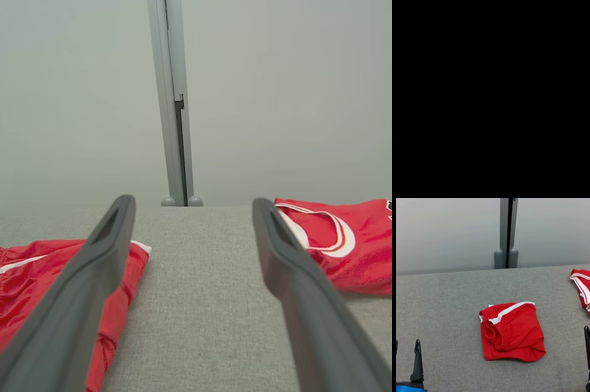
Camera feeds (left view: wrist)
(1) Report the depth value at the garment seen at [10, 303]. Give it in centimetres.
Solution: 24.3 cm
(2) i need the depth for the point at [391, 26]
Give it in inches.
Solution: 22.6 in
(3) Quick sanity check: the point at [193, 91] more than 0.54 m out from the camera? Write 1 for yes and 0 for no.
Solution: 1
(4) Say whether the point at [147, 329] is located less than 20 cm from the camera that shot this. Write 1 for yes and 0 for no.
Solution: 0
